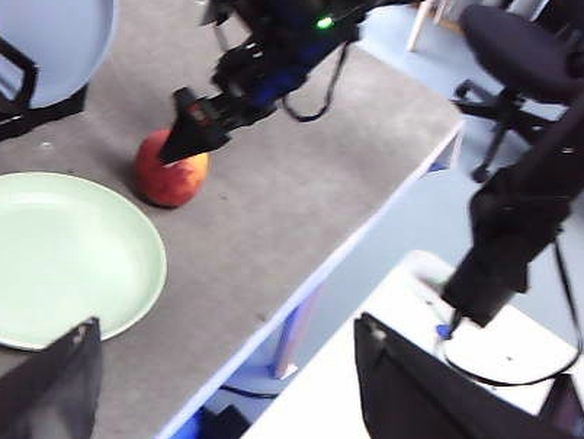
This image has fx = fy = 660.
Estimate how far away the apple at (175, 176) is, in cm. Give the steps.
Actual span ≈ 7.1 cm
Edges: (137, 152), (198, 190)
Span in pixels = √((198 − 137)² + (190 − 152)²) = 72 px
Depth = focal length × actual span ÷ span in pixels = 660 × 7.1 ÷ 72 = 65.1 cm
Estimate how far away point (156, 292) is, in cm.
56.5
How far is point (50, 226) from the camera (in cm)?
60.6
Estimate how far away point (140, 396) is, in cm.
51.2
